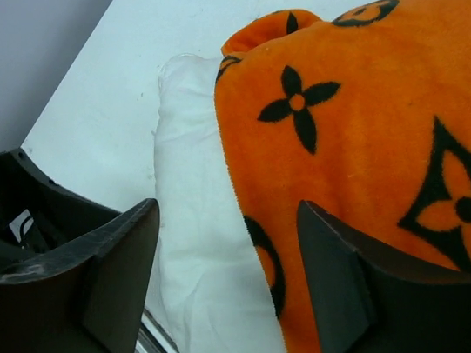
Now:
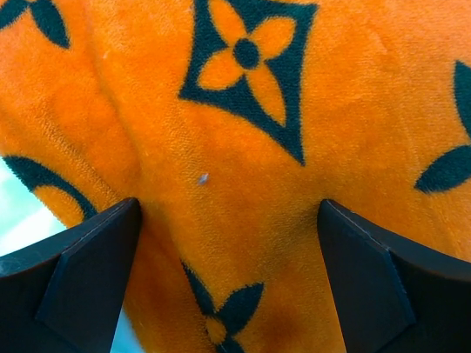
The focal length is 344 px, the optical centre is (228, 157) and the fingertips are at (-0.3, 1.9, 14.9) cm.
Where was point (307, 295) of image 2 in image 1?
out of view
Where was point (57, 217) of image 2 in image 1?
[264, 272]
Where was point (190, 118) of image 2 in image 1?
[402, 243]
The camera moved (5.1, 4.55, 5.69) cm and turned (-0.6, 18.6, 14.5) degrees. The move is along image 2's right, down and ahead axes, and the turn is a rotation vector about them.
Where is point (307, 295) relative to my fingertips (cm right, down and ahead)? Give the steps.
In image 1: out of view, so can't triangulate
Depth ≈ 14.7 cm
Right of the camera = (x − centre x) × depth ÷ focal length = (307 − 228) × 14.7 ÷ 344 = 3.4 cm
Down from the camera = (y − centre y) × depth ÷ focal length = (295 − 157) × 14.7 ÷ 344 = 5.9 cm
From the fingertips = (right, down, depth) − fingertips = (3.4, 5.9, 14.7) − (-0.3, 1.9, 14.9) = (3.7, 4.0, -0.2) cm
Would closing now pinch that exact spot? no
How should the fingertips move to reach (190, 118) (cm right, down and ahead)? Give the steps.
In image 1: (402, 243)
Lens distortion: small
With the camera's turn undone = (402, 243) rotated by (0.6, -18.6, -14.5) degrees = (292, 202)
Shift in x = 292 − 190 = 102 px
Pixels from centre = 292 − 228 = 64 px
Depth = (focal length × move right − pixels from centre × move ahead) ÷ shift = (344 × 5.1 − 64 × 5.69) ÷ 102 = (1754.4 − 364.16) ÷ 102 = 1390.24 ÷ 102 = 13.6 cm
Right of the camera = (x − centre x) × depth ÷ focal length = (190 − 228) × 13.6 ÷ 344 = -1.5 cm
Down from the camera = (y − centre y) × depth ÷ focal length = (118 − 157) × 13.6 ÷ 344 = -1.5 cm
From the fingertips = (right, down, depth) − fingertips = (-1.5, -1.5, 13.6) − (-0.3, 1.9, 14.9) = (-1.2, -3.4, -1.3) cm
Would closing now pinch that exact spot? no
